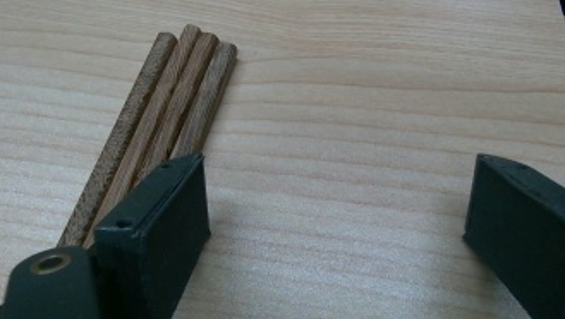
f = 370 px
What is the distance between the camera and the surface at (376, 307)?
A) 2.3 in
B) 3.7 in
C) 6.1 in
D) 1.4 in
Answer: B
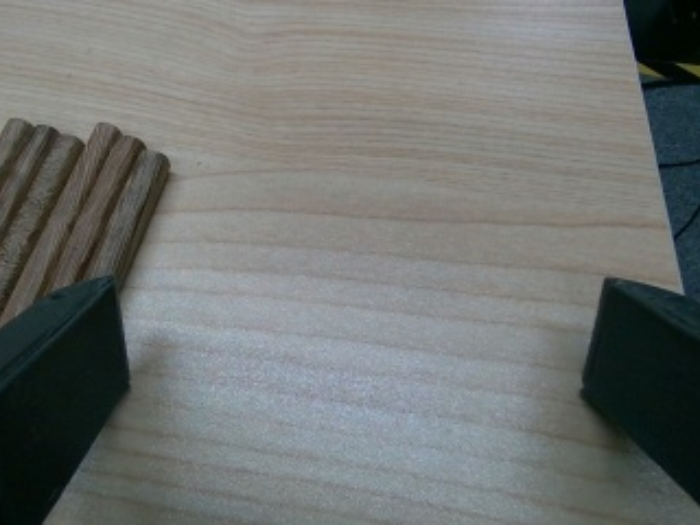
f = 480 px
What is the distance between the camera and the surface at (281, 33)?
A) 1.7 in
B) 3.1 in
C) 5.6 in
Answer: C
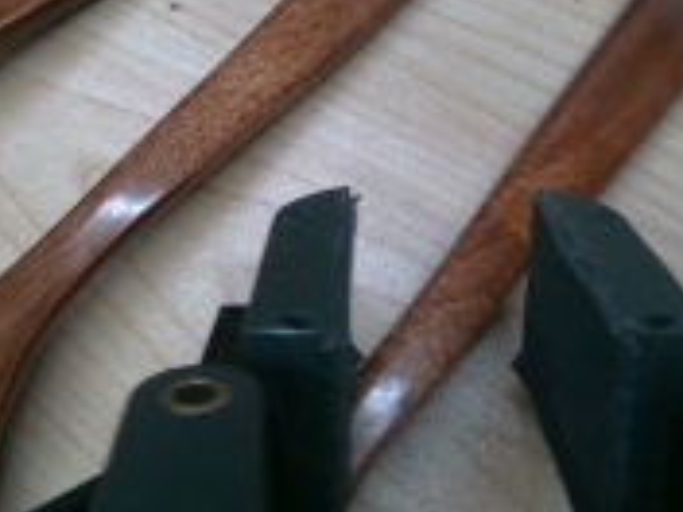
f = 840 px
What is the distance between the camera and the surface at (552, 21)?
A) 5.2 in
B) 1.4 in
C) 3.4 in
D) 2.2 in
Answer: A
